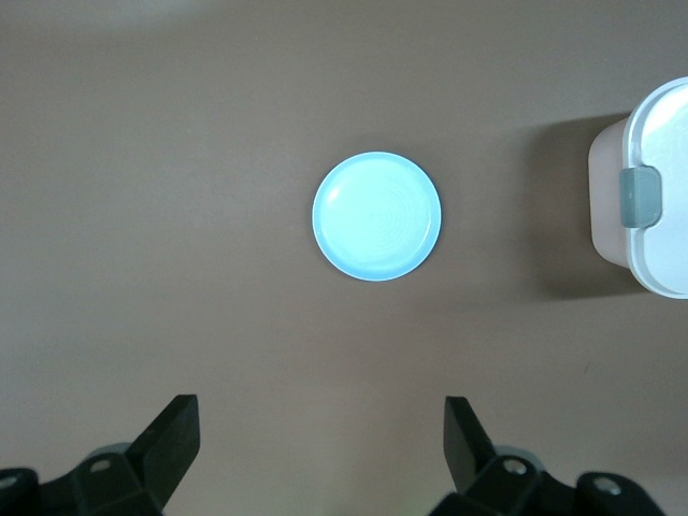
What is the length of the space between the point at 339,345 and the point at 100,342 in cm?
39.3

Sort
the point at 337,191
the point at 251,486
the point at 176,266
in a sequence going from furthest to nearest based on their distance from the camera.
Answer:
1. the point at 251,486
2. the point at 176,266
3. the point at 337,191

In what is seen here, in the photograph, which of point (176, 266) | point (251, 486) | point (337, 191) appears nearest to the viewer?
point (337, 191)

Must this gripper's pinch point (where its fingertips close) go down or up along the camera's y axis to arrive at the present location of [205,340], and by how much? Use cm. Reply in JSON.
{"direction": "down", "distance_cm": 6.2}

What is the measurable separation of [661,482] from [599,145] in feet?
1.750

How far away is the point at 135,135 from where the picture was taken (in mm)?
629

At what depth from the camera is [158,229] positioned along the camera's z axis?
64.6 cm

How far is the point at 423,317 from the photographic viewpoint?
25.08 inches

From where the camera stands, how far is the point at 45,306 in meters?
0.676

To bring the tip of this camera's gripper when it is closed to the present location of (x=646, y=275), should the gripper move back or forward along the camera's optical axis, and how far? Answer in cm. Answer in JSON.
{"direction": "forward", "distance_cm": 29.5}

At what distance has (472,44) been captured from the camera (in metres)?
0.580

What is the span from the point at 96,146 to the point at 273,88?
29.0 cm

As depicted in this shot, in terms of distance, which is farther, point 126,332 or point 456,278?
point 126,332

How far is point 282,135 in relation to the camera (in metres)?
0.615

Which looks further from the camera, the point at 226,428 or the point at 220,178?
the point at 226,428

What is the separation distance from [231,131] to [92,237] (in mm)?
280

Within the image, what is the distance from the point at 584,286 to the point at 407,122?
0.356 metres

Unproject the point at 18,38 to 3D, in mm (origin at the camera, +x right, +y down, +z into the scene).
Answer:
(-491, -336, 620)

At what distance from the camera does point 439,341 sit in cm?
64.0

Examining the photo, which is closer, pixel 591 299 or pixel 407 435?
pixel 591 299

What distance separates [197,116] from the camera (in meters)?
0.619

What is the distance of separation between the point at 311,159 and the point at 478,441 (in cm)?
54.6

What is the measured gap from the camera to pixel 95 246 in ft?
2.154

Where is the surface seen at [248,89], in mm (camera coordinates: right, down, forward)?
(-145, -254, 609)

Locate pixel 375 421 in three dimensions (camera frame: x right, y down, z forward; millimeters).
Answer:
(45, 255, 665)

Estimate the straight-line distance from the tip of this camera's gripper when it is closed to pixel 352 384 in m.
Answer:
0.512

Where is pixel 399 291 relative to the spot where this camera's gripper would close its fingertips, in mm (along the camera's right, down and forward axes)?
(89, -18, 470)
